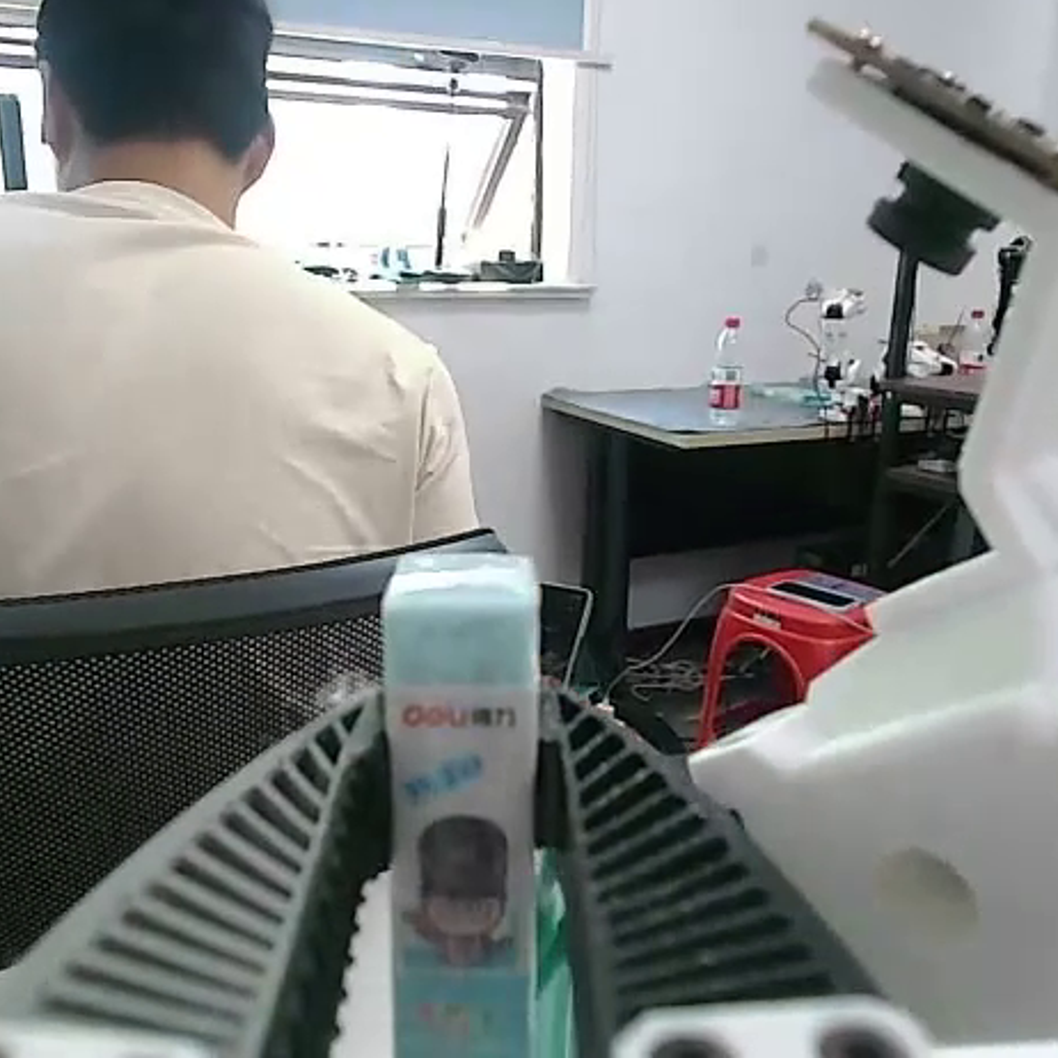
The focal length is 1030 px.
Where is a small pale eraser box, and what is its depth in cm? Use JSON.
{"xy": [463, 809], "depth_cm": 12.2}
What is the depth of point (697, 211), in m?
2.601
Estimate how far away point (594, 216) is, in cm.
250.3
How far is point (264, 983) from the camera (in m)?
0.082
